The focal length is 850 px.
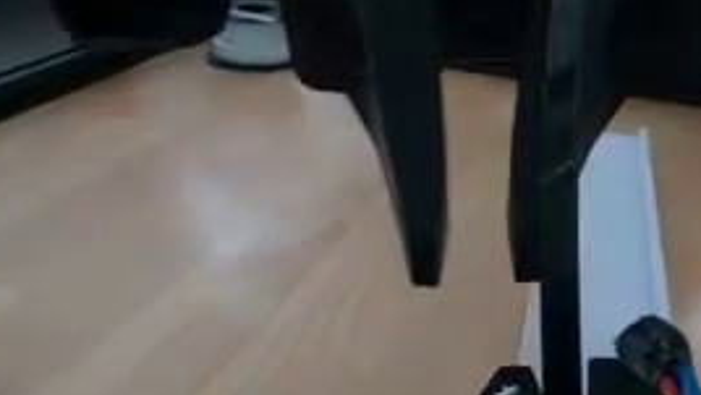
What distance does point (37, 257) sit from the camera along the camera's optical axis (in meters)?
0.343

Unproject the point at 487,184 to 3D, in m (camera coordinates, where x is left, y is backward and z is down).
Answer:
(-0.069, -0.416, -0.006)

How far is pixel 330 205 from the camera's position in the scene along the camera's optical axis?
391 millimetres

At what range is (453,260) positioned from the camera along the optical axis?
34.4cm

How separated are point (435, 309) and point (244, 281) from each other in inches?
2.89

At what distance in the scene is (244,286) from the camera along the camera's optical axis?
0.323m

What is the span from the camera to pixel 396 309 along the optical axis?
310 mm

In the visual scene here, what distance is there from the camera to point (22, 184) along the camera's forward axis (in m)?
0.404

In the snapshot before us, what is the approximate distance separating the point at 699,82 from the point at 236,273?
35.6cm

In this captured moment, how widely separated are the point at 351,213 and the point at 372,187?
3.2cm

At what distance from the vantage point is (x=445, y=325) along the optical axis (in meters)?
0.299

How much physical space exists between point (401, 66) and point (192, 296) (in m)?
0.209

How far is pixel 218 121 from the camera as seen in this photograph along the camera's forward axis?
19.23 inches

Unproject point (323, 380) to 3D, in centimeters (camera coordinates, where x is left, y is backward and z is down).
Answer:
(0.8, -27.0, 5.8)

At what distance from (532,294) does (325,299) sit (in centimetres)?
7.9

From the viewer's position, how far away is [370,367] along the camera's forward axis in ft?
0.911

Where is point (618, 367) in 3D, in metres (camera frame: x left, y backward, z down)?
(-0.032, -0.098, 0.021)
